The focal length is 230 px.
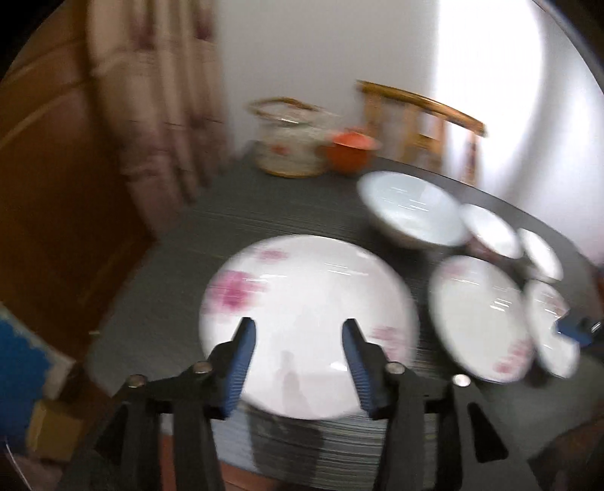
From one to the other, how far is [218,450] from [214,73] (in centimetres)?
93.0

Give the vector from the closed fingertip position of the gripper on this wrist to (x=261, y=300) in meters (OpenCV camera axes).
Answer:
(-0.035, 0.003, 0.087)

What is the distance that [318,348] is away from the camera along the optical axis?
0.197 metres

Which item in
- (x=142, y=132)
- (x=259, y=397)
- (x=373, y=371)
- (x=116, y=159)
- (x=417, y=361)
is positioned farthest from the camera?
(x=116, y=159)

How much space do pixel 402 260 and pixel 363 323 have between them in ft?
0.390

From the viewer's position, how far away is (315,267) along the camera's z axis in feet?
0.790

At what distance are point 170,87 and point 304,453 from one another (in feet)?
2.674

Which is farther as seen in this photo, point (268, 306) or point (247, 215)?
point (247, 215)

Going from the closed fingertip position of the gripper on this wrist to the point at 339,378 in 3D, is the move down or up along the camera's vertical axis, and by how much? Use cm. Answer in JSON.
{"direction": "down", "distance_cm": 6.7}

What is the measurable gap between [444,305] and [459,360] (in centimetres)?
7.0

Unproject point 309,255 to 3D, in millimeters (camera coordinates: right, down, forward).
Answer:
(12, -6, 243)

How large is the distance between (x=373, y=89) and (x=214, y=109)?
0.537m

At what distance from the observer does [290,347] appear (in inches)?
7.67

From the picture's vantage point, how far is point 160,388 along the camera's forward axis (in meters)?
0.061

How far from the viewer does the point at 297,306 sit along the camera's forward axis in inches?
8.70

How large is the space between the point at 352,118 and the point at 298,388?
2.319ft

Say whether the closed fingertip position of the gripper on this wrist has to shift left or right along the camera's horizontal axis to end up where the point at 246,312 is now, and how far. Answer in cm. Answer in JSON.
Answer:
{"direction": "left", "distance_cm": 4.7}

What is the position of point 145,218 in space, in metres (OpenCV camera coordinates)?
(-0.568, -0.159, 0.717)

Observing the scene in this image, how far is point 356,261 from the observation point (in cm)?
23.6

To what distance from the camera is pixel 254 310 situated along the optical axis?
210 mm

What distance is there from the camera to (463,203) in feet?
1.284

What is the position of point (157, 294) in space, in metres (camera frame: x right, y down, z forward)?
(-0.165, 0.039, 0.234)

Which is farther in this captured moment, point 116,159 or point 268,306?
point 116,159

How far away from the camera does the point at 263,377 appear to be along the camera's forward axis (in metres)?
0.168

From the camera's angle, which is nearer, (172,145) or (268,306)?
(268,306)

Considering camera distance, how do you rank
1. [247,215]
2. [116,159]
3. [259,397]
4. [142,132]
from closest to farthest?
1. [259,397]
2. [247,215]
3. [142,132]
4. [116,159]

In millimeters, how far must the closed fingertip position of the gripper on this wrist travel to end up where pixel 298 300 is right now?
94
